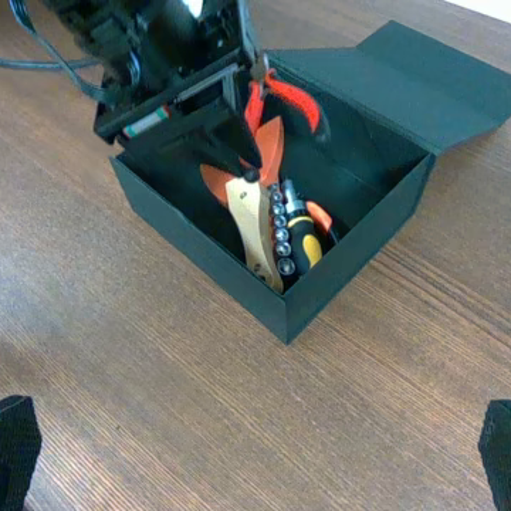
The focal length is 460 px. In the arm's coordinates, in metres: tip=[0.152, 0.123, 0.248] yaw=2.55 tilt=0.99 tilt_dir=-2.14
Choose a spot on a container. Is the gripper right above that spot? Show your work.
Container: pixel (207, 256)
Spot straight below the gripper: (274, 504)
Error right in the image: about -0.050 m
Error up in the image: about 0.173 m
Image right, in the arm's axes = (cos(yaw), sin(yaw)) = (cos(2.55), sin(2.55)) = (-0.830, 0.558)
Image up, in the arm's axes = (-sin(yaw), cos(yaw)) = (-0.558, -0.830)
Move = error right * image right + error up * image up = -0.050 * (-0.830, 0.558) + 0.173 * (-0.558, -0.830) = (-0.055, -0.171) m
Goal = tip + move = (0.152, 0.123) + (-0.055, -0.171) = (0.097, -0.048) m
Distance to move = sqrt((-0.055)^2 + (-0.171)^2) = 0.180 m
Lined up (within 0.02 m)? 0.180 >= 0.02, so no
